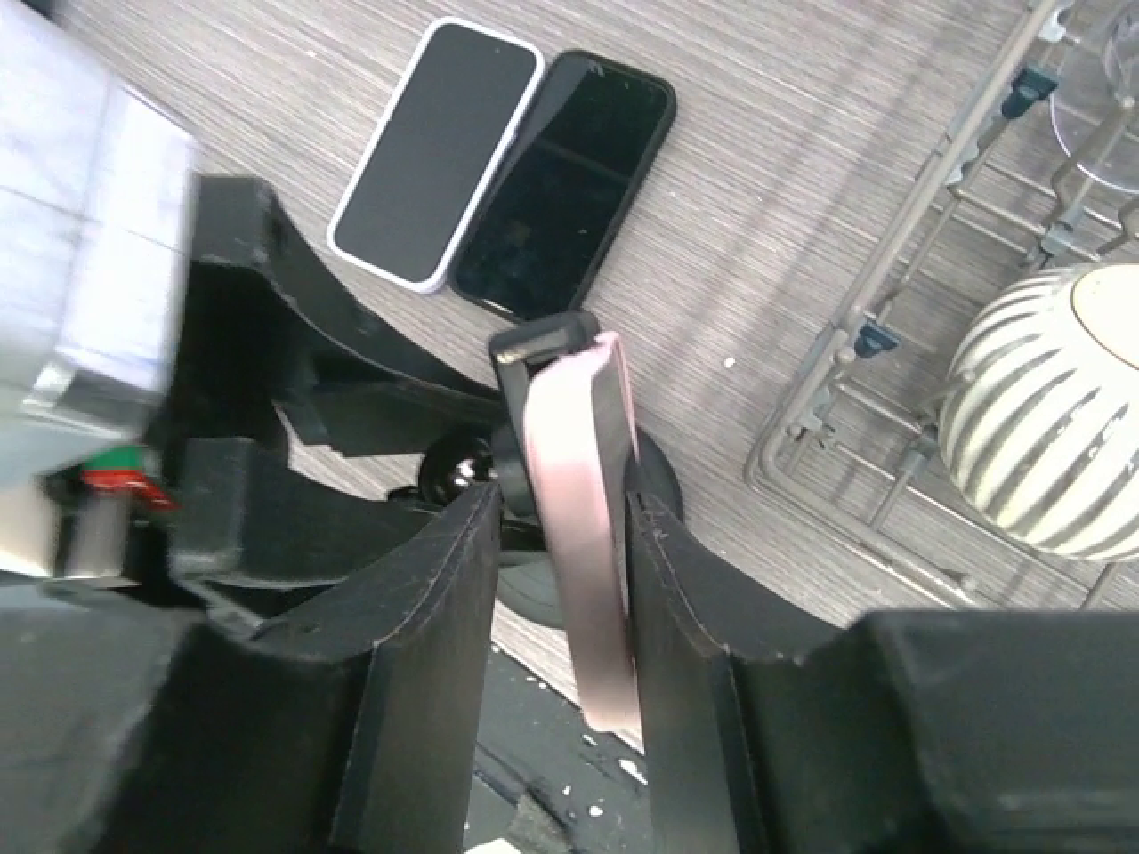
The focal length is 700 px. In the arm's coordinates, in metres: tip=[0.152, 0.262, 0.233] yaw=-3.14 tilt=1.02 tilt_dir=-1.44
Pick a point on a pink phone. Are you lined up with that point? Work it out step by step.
Pink phone: pixel (579, 431)
Going straight down, the gripper lands at: (558, 510)
Error right in the picture ≈ 0.008 m
Error up in the picture ≈ 0.014 m
Picture right, in the arm's axes = (cos(yaw), sin(yaw)) = (cos(-3.14), sin(-3.14)) = (-1.000, -0.002)
Picture up, in the arm's axes = (-sin(yaw), cos(yaw)) = (0.002, -1.000)
Move = error right × picture right + error up × picture up = 0.008 × (-1.000, -0.002) + 0.014 × (0.002, -1.000) = (-0.008, -0.014) m
Target = tip + move = (0.152, 0.262) + (-0.008, -0.014) = (0.144, 0.248) m
Distance to move = √((-0.008)² + (-0.014)²) = 0.016 m
Lined up (within 0.02 m)? 0.016 < 0.02, so yes
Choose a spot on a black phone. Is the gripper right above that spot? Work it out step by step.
Black phone: pixel (598, 120)
Going straight down, the gripper lands at: (558, 510)
Error right in the picture ≈ -0.025 m (measured parallel to the ground, though from here the point appears right of the landing spot)
Error up in the picture ≈ 0.208 m
Picture right, in the arm's axes = (cos(yaw), sin(yaw)) = (cos(-3.14), sin(-3.14)) = (-1.000, -0.002)
Picture up, in the arm's axes = (-sin(yaw), cos(yaw)) = (0.002, -1.000)
Move = error right × picture right + error up × picture up = -0.025 × (-1.000, -0.002) + 0.208 × (0.002, -1.000) = (0.025, -0.208) m
Target = tip + move = (0.152, 0.262) + (0.025, -0.208) = (0.177, 0.054) m
Distance to move = √(0.025² + (-0.208)²) = 0.209 m
Lined up (within 0.02 m)? 0.209 ≥ 0.02, so no
